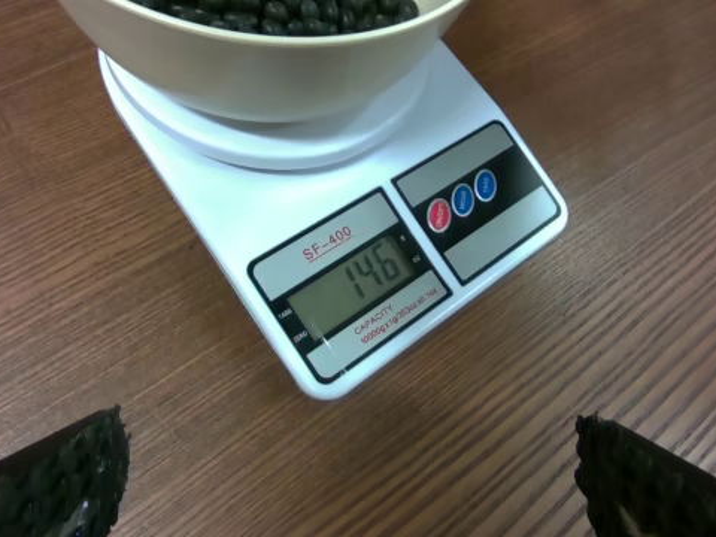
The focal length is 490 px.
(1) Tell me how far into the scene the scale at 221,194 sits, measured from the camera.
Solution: About 19.4 cm
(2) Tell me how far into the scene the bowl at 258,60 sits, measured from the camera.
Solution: About 13.1 cm
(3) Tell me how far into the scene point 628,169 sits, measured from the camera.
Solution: About 27.0 cm
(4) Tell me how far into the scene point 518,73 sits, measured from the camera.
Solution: About 27.7 cm
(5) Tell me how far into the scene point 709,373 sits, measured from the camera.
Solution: About 23.9 cm
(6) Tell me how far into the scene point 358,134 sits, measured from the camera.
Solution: About 20.1 cm
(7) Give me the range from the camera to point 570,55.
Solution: About 29.0 cm
